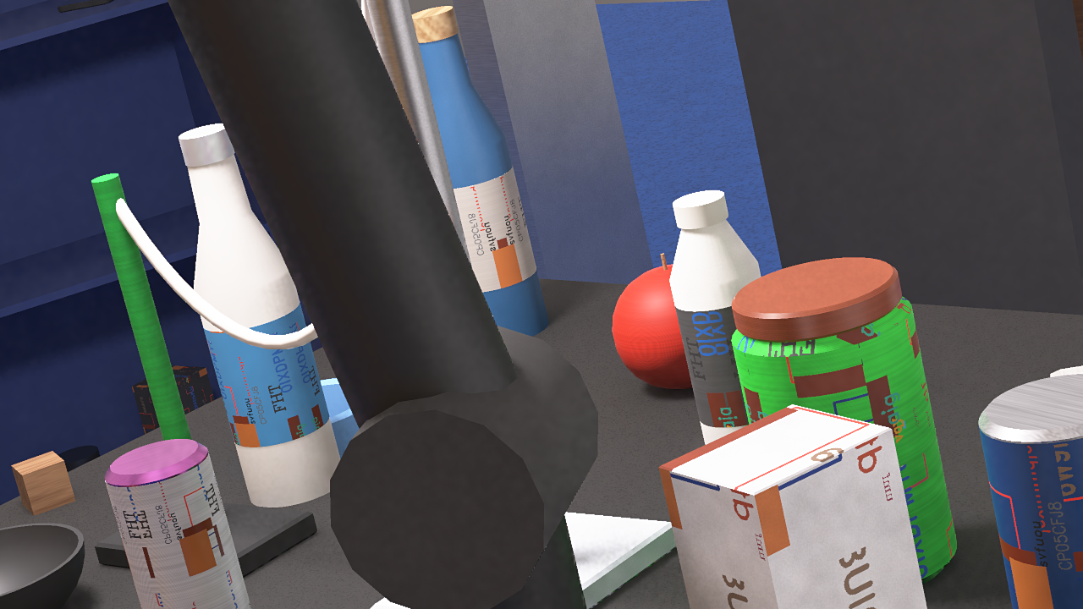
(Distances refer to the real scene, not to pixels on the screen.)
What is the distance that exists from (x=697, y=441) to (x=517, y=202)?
0.316 metres

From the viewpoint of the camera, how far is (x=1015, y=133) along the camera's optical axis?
2983mm

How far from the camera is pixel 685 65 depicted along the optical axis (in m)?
6.824

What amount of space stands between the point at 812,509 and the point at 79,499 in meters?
0.730

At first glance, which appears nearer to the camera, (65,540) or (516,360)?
(516,360)

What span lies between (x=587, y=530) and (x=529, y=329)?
1.378ft

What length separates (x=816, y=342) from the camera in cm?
127.2

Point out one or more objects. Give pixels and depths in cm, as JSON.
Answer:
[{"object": "bottle", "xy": [708, 307], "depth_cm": 152.4}]

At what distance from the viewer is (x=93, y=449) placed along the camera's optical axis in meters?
3.518

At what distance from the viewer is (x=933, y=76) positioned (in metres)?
3.035

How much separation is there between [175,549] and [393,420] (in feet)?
0.838

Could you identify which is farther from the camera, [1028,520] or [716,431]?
[716,431]

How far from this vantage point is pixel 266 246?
160.4 centimetres

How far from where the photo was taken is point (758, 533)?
3.669 feet

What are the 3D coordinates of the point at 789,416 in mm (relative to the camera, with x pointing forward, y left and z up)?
(1189, -110, -50)

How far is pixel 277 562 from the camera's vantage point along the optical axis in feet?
5.060

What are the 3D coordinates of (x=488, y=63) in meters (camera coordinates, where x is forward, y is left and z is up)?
(4.095, 0.081, 0.368)

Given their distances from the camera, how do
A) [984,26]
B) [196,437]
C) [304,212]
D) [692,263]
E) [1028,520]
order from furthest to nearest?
[984,26] → [196,437] → [692,263] → [1028,520] → [304,212]
